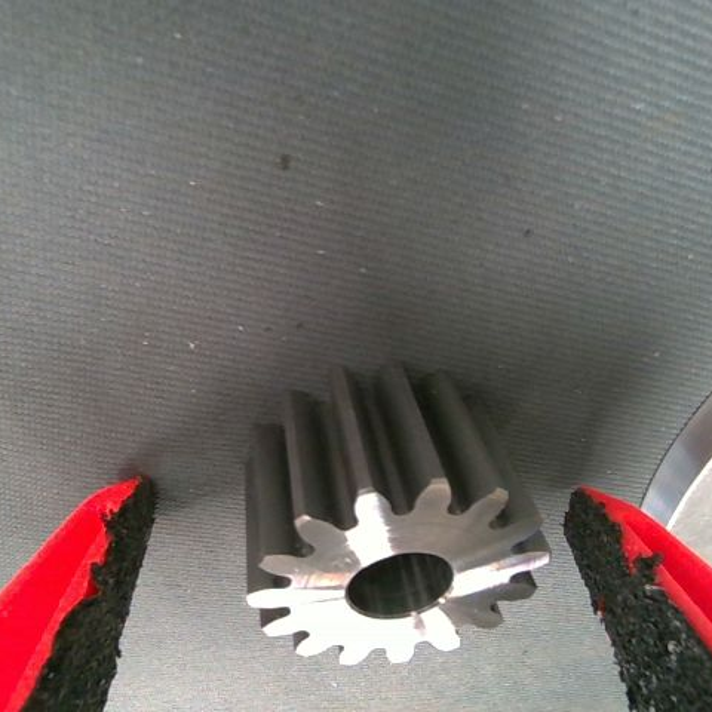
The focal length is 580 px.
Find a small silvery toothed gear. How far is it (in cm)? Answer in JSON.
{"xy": [393, 519], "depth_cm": 6.9}
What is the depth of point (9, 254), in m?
0.07
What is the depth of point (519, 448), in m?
0.10
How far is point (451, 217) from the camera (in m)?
0.07
